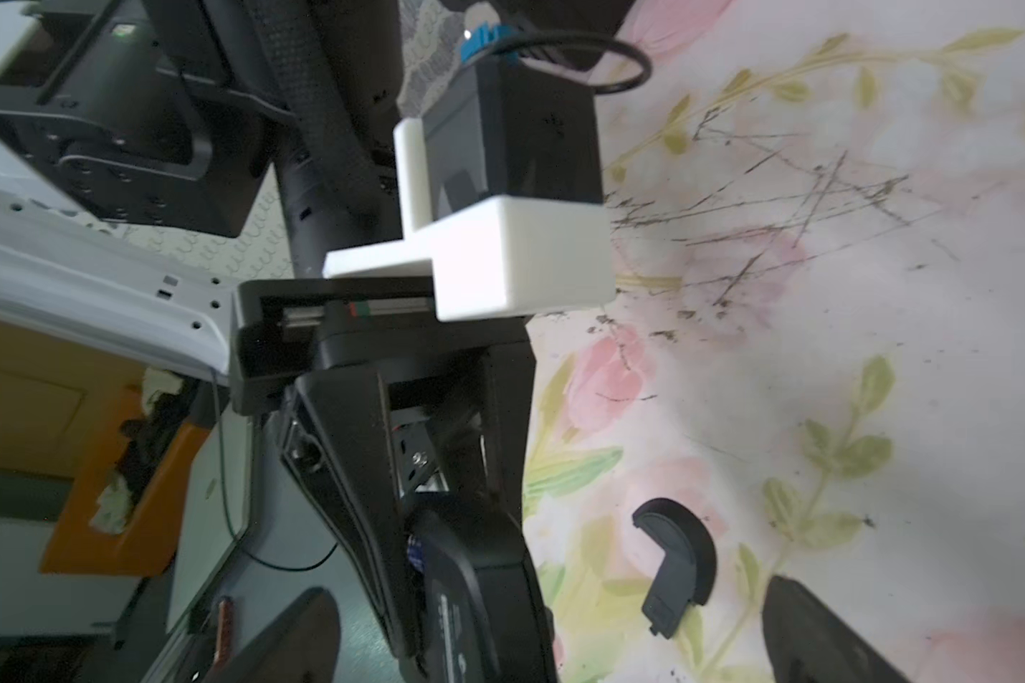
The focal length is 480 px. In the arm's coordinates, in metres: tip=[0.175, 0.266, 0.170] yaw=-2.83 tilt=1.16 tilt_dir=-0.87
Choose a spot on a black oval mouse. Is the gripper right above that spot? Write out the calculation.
Black oval mouse: pixel (482, 631)
Going straight down, the gripper lands at: (806, 634)
Offset right in the picture ≈ -0.019 m
Offset up in the picture ≈ -0.003 m
Picture right, in the arm's axes = (cos(yaw), sin(yaw)) = (cos(-2.83), sin(-2.83)) = (-0.952, -0.307)
Picture up, in the arm's axes = (-sin(yaw), cos(yaw)) = (0.307, -0.952)
Move = offset right × picture right + offset up × picture up = -0.019 × (-0.952, -0.307) + (-0.003) × (0.307, -0.952) = (0.017, 0.009) m
New position = tip + move = (0.175, 0.266) + (0.017, 0.009) = (0.192, 0.275) m
Distance to move = √(0.017² + 0.009²) = 0.019 m
Lined up (within 0.02 m)? 0.019 < 0.02, so yes
